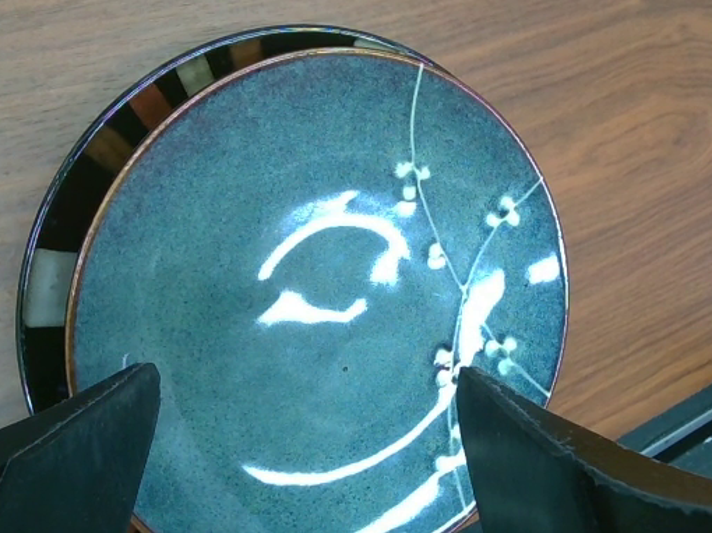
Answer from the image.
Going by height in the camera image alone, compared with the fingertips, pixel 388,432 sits lower.
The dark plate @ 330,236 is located 8.4 centimeters from the end effector's fingertips.
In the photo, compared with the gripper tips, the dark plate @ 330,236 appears higher.
